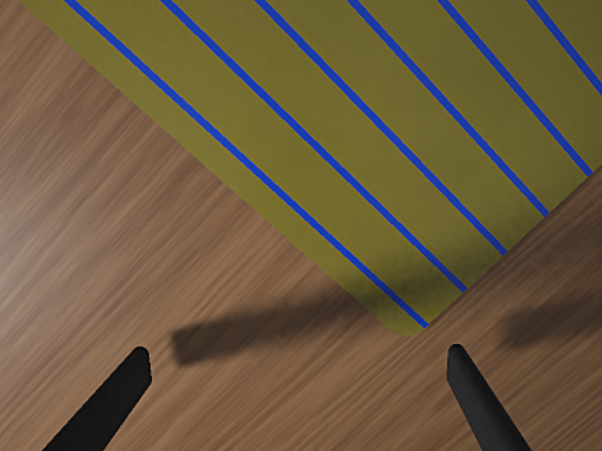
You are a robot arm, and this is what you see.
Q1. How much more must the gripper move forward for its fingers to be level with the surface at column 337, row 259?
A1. 7 millimeters

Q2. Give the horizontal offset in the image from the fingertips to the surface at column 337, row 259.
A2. 14 millimeters to the right

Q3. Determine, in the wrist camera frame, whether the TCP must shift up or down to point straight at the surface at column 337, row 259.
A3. Up

